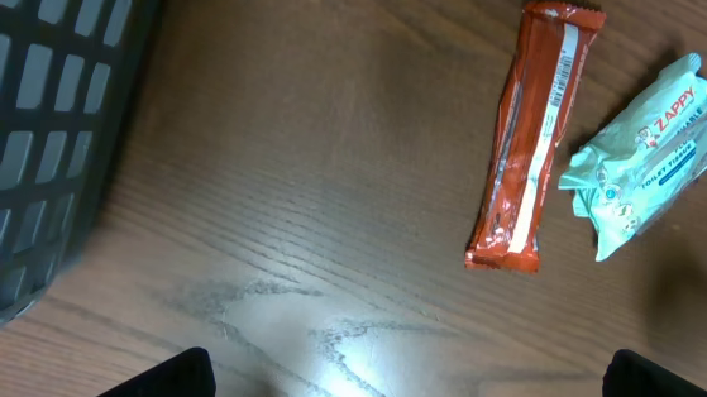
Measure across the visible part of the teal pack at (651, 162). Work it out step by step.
Actual span ≈ 6.1 cm
Edge pixels: (612, 121), (680, 192)
Span in pixels = sqrt((680 - 612)^2 + (192 - 121)^2) = 98 px
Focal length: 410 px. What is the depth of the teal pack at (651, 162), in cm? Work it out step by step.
Depth = focal length * actual span / span in pixels = 410 * 6.1 / 98 = 25.5 cm
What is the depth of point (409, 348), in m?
0.304
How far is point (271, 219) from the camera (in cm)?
27.9
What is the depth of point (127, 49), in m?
0.223
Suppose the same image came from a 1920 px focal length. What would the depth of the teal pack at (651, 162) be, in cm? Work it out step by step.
Depth = focal length * actual span / span in pixels = 1920 * 6.1 / 98 = 119.5 cm
